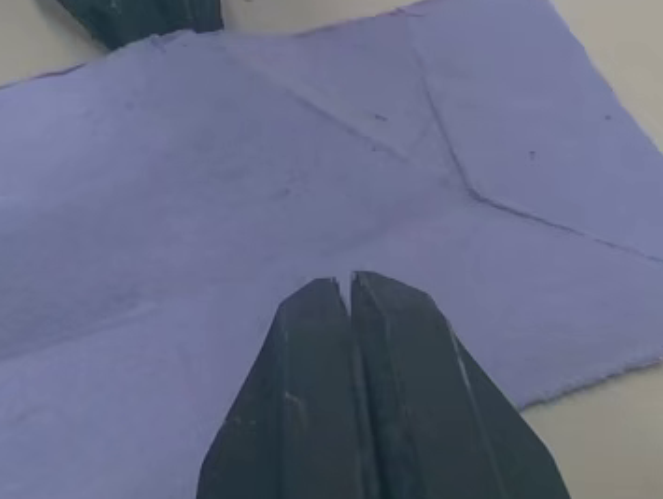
In camera coordinates, point <105, 120> has a depth of 12 centimetres.
In camera coordinates, point <604, 212> has a depth of 11 centimetres.
In camera coordinates, point <436, 131> has a depth of 12 centimetres.
